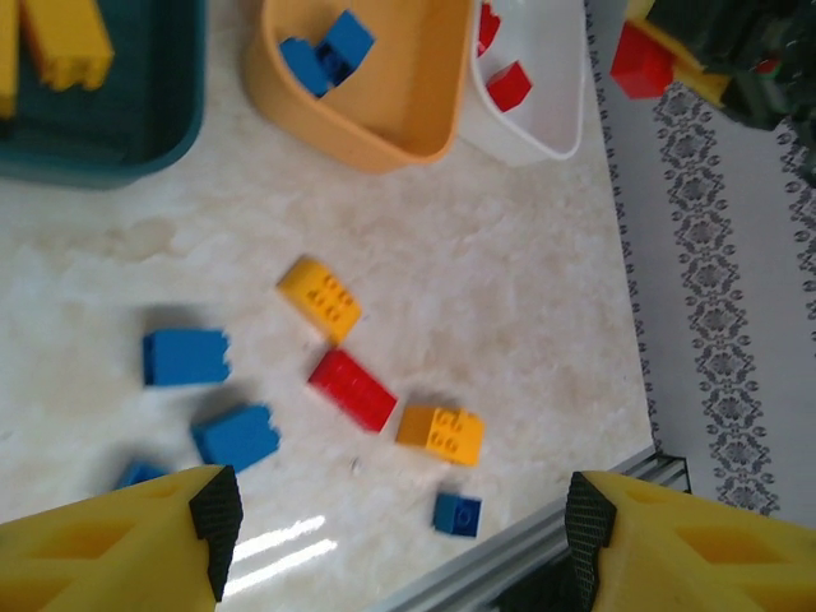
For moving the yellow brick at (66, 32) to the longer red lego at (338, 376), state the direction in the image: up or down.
down
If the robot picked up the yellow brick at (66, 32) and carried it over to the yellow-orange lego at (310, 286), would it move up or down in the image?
down
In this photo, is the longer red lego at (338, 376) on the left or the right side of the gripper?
left
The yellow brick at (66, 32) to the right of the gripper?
no
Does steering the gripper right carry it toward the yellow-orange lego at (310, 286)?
no
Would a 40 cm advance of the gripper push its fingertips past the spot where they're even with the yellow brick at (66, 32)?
yes
